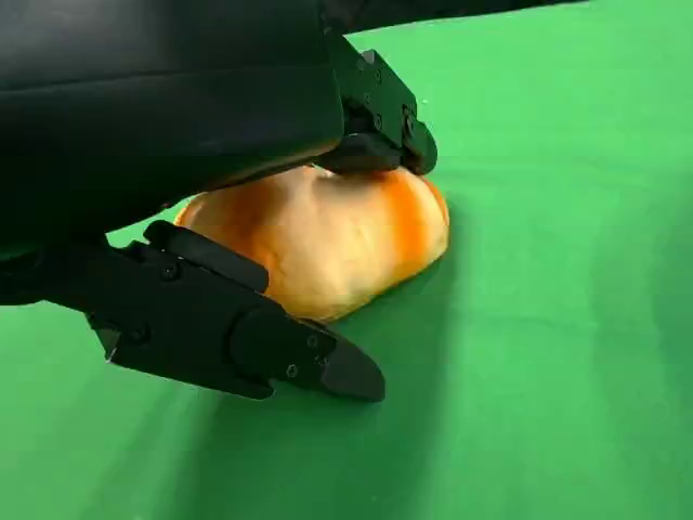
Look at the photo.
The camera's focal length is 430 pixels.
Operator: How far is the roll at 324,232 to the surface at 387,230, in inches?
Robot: 0.9 inches
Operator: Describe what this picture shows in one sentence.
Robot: A black robotic gripper is positioned around a pale, rounded, bread-like object with orange-brown bands on a green surface.
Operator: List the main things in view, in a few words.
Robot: Black gripper, bread-like object, green surface
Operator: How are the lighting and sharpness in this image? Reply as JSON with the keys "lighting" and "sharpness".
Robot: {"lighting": "bright, with soft shadows", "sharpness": "slightly soft"}
